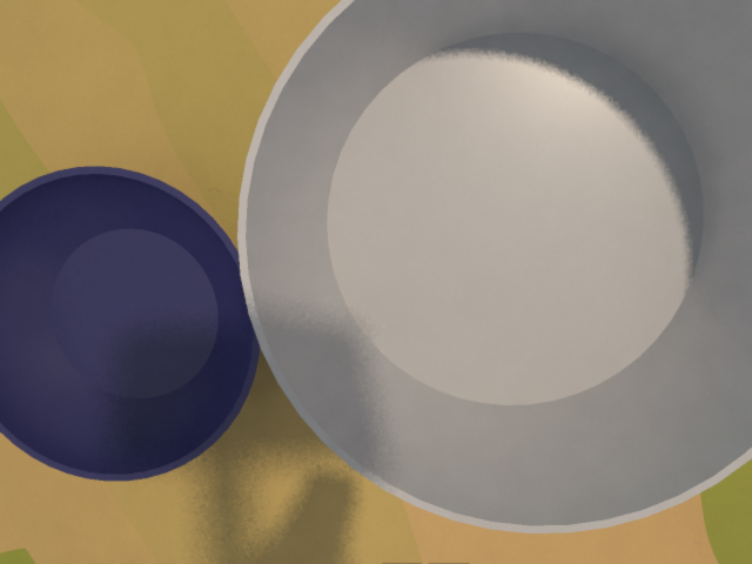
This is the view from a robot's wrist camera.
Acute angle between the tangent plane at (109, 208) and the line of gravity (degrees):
45
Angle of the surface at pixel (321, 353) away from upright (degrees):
8
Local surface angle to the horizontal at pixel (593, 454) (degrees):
82
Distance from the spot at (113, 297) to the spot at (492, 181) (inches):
5
